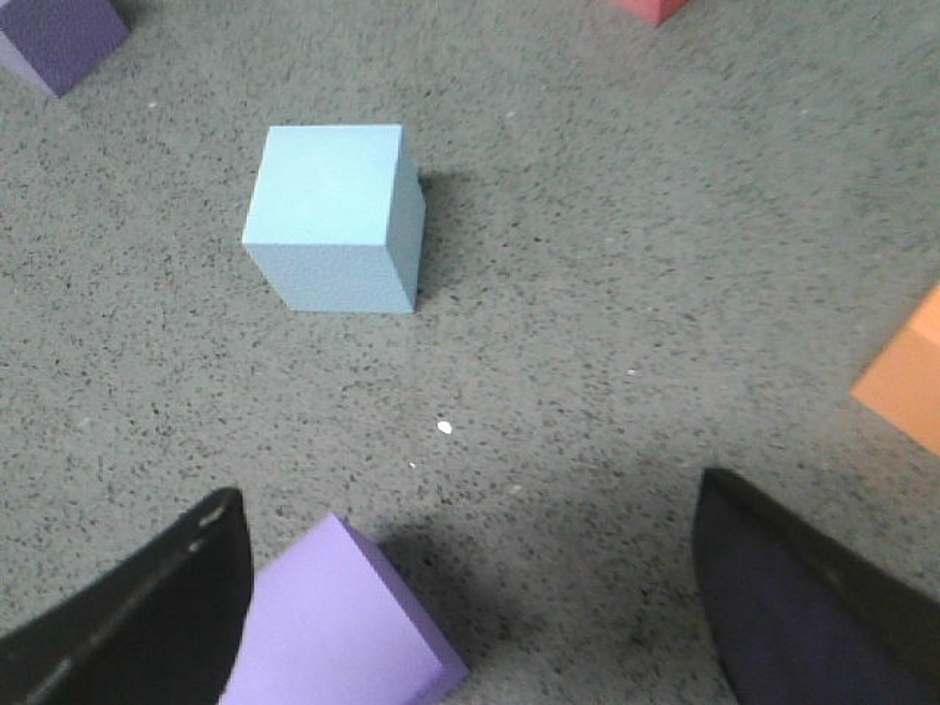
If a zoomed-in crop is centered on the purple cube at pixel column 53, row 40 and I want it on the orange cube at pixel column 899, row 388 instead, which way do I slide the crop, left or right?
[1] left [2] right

2

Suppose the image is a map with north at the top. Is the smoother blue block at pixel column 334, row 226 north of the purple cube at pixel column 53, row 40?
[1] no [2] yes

1

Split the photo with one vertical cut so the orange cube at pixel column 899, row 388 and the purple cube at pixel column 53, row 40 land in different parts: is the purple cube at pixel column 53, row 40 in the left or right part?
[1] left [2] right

1

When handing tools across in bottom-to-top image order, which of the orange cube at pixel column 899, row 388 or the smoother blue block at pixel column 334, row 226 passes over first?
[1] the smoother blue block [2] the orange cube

2

